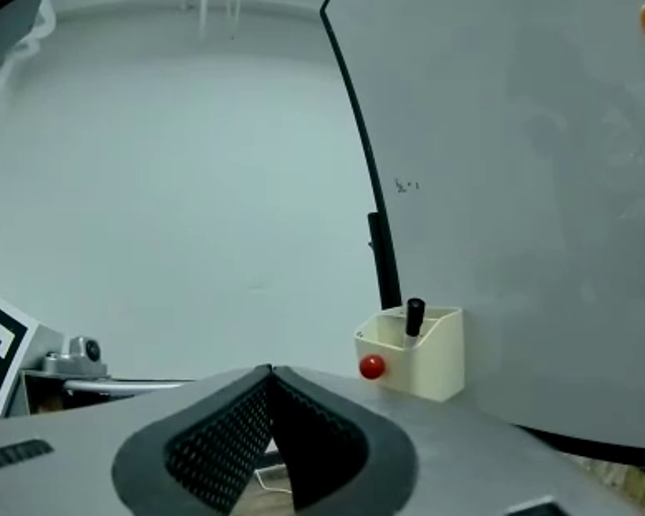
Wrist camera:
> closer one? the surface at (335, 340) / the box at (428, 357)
box at (428, 357)
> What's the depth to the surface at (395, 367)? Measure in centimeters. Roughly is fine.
29
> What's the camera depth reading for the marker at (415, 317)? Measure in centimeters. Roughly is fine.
27
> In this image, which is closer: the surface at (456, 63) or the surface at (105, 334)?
surface at (456, 63)
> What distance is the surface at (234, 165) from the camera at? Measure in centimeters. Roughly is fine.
148
